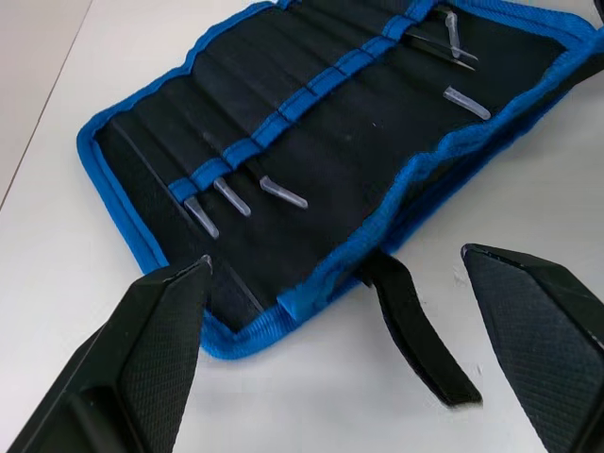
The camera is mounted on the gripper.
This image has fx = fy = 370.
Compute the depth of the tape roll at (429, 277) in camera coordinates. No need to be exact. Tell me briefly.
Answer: I can't see the tape roll here.
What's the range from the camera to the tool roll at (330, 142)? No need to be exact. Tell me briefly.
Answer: Close to 17 centimeters.
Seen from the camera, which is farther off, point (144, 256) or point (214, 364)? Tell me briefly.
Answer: That's point (144, 256).
